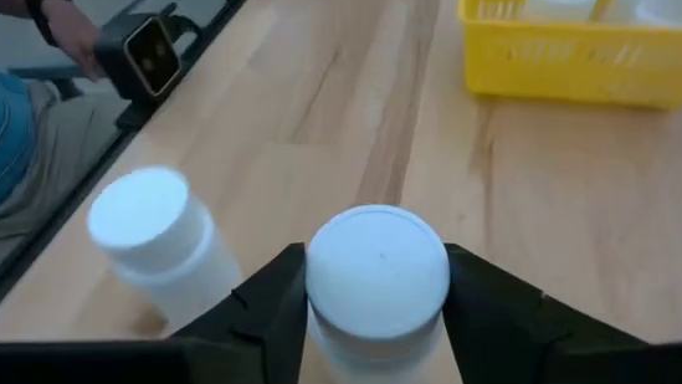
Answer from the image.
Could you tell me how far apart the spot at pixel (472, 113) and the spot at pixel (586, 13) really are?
It comes to 3.5 inches.
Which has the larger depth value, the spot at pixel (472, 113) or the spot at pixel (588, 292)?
The spot at pixel (472, 113) lies farther out.
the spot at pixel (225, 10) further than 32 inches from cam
No.
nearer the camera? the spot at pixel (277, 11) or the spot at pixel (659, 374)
The spot at pixel (659, 374) is closer to the camera.
